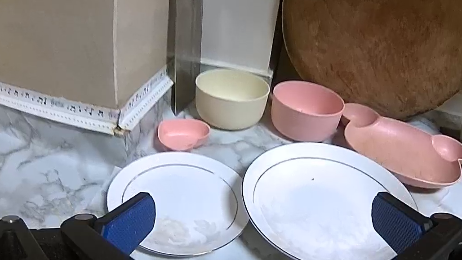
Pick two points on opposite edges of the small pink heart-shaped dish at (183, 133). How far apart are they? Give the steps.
Physical size ≈ 7.2 cm
Edge pixels: (157, 134), (209, 134)
Size in pixels = 209 - 157 = 52 px
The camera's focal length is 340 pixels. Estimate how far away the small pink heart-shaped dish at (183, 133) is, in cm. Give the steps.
Depth = focal length · physical size / size in pixels = 340 · 7.2 / 52 = 47.1 cm
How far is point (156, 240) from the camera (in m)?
0.304
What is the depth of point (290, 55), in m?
0.548
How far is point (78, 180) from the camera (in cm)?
35.5
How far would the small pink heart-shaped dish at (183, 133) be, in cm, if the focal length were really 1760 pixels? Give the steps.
Depth = focal length · physical size / size in pixels = 1760 · 7.2 / 52 = 243.7 cm
